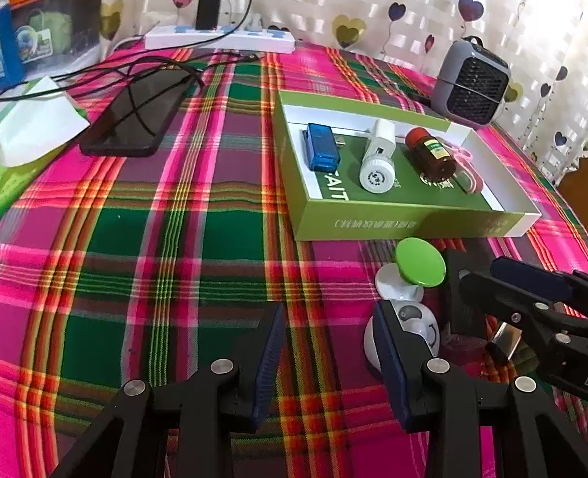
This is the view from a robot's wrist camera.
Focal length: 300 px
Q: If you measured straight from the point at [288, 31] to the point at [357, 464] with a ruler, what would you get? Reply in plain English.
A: It's about 63.3 cm.
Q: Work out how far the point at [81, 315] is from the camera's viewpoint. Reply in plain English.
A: 12.6 cm.
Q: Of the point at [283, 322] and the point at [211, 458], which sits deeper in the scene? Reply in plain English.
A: My answer is the point at [283, 322].
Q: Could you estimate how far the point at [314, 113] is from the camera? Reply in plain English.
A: Looks like 26.5 cm.
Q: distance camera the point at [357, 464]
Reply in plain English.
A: Around 10.7 cm.
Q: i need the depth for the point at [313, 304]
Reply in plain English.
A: I'd estimate 15.9 cm.
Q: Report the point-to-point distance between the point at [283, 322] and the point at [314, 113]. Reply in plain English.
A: My estimate is 21.6 cm.
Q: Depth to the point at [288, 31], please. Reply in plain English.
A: About 48.1 cm from the camera.
